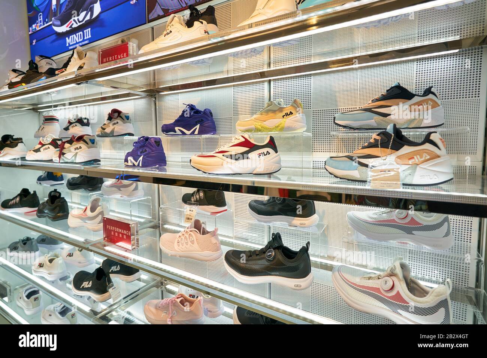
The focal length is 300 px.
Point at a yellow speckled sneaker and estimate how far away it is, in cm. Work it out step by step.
Location: (276, 118)
Endpoints: (236, 125), (304, 113)
Span in the image = √((304 - 236)² + (125 - 113)²) = 69 px
Actual span ≈ 24.4 cm
Distance from the camera = focal length × actual span / span in the image = 300 × 24.4 / 69 = 106.1 cm
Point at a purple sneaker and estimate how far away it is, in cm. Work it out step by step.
Location: (191, 123)
Endpoints: (160, 128), (212, 119)
Span in the image = √((212 - 160)² + (128 - 119)²) = 53 px
Actual span ≈ 22.2 cm
Distance from the camera = focal length × actual span / span in the image = 300 × 22.2 / 53 = 125.7 cm
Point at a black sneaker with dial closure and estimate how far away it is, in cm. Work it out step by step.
Location: (272, 264)
Endpoints: (224, 262), (311, 267)
Span in the image = √((311 - 224)² + (267 - 262)²) = 87 px
Actual span ≈ 27.7 cm
Distance from the camera = focal length × actual span / span in the image = 300 × 27.7 / 87 = 95.5 cm
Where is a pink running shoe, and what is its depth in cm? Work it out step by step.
Location: (175, 311)
Endpoints: (144, 311), (202, 310)
Span in the image = √((202 - 144)² + (311 - 310)²) = 58 px
Actual span ≈ 22.4 cm
Distance from the camera = focal length × actual span / span in the image = 300 × 22.4 / 58 = 115.9 cm
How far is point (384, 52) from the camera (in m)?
0.96
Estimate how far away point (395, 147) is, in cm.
78.5
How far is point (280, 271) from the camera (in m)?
0.95
